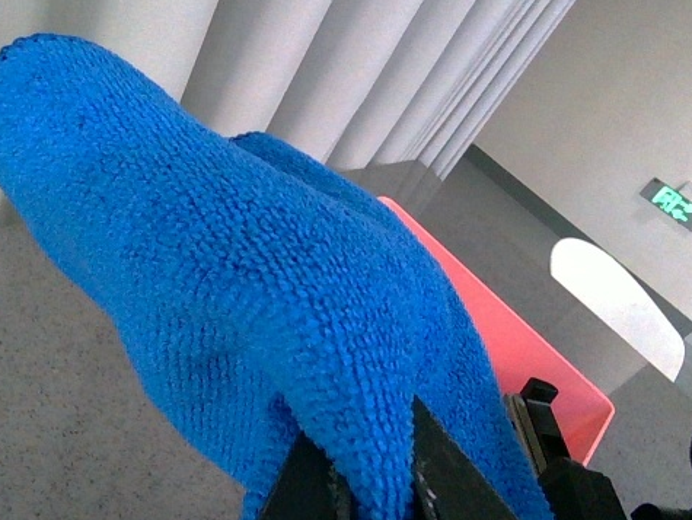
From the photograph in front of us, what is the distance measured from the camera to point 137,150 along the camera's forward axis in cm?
10.8

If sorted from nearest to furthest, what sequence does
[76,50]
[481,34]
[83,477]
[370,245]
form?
1. [370,245]
2. [76,50]
3. [83,477]
4. [481,34]

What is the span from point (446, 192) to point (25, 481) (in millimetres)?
858

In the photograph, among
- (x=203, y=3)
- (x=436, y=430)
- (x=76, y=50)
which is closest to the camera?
(x=436, y=430)

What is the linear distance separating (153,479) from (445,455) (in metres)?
0.38

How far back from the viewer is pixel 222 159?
109mm

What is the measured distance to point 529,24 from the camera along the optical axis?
3.086ft

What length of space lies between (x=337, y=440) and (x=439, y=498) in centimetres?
1.4

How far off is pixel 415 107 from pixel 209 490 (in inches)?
27.69

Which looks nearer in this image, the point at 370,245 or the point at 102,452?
the point at 370,245

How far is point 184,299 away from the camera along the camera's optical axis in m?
0.09

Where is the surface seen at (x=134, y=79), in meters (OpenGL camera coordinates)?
(-0.047, 0.040, -0.126)

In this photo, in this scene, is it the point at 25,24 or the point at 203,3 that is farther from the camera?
the point at 203,3

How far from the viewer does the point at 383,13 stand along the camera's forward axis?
677 mm

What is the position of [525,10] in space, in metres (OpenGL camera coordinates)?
(0.272, 0.380, -0.915)

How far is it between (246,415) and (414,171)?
3.279ft

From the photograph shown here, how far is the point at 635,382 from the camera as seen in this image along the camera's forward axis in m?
0.90

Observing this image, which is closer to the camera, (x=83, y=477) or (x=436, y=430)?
(x=436, y=430)

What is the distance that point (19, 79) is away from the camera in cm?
12.0

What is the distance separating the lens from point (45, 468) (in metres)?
0.36

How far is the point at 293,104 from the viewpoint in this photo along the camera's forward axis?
74.7 cm

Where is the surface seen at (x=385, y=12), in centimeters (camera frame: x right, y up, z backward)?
(4.4, 28.3, -67.6)

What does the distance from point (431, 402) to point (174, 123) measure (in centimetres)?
7.6
